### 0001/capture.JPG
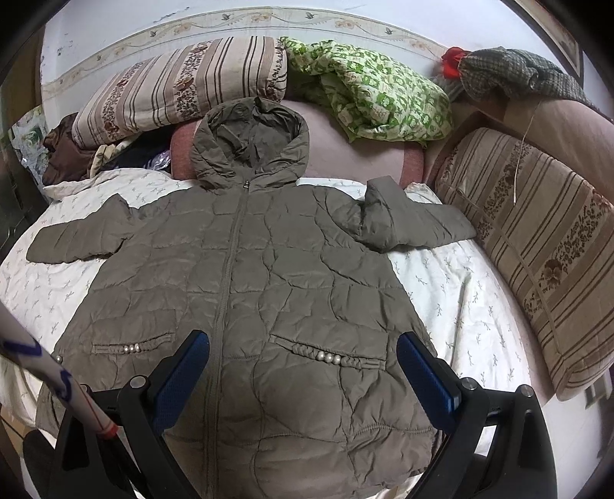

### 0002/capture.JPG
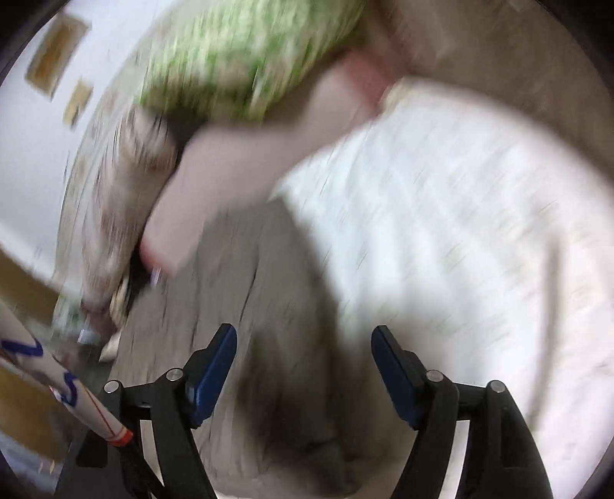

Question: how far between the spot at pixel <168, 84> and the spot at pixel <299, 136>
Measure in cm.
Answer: ~29.9 cm

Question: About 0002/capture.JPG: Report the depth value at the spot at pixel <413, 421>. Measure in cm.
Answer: ~6.3 cm

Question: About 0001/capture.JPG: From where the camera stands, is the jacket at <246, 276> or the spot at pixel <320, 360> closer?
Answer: the spot at pixel <320, 360>

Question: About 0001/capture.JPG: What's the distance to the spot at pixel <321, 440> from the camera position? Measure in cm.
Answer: ~18.6 cm

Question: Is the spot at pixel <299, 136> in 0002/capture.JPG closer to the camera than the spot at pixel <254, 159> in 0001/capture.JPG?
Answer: yes

